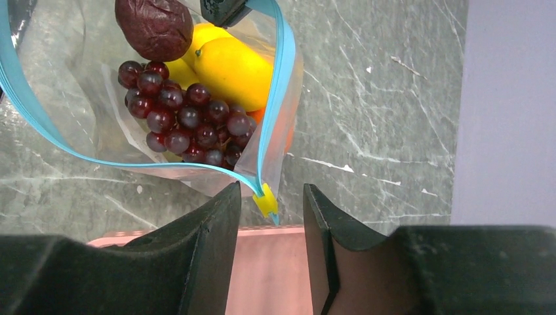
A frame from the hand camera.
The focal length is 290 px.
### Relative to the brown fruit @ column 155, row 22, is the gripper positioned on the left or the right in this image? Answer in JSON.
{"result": "right"}

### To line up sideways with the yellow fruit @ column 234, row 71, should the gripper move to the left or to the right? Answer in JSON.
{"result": "left"}

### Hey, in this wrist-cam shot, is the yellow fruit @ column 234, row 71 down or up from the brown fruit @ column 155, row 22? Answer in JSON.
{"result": "down"}

